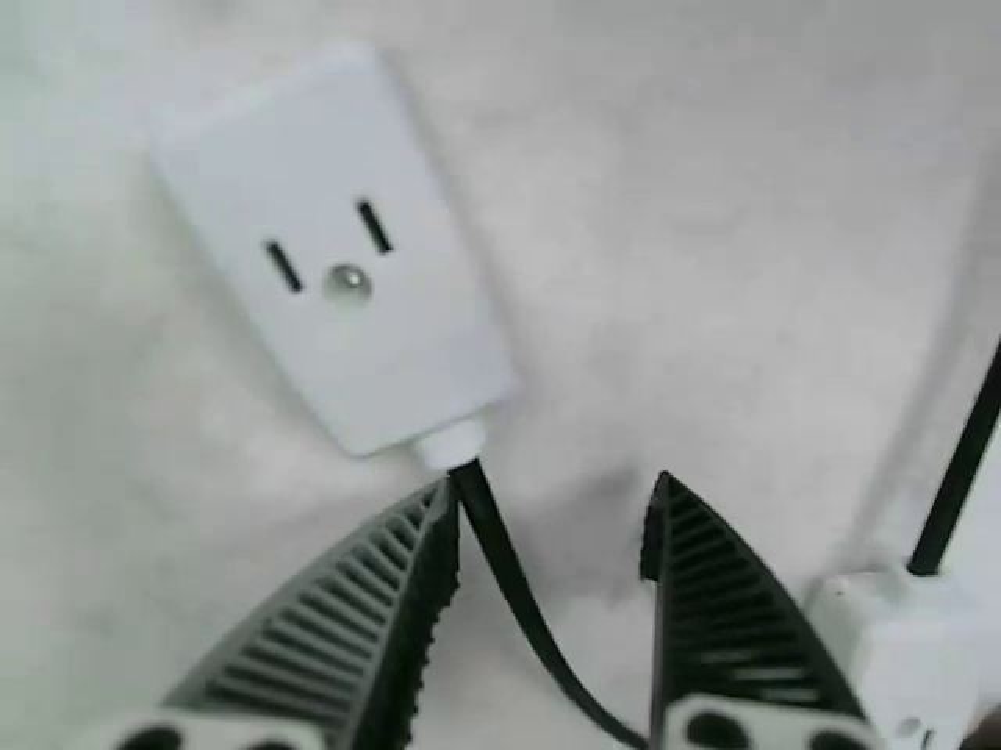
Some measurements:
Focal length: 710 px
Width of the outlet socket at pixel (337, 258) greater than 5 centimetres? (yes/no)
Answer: no
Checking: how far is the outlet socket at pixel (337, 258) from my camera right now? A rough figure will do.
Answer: 10 centimetres
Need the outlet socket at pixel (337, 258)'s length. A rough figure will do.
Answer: 6 centimetres
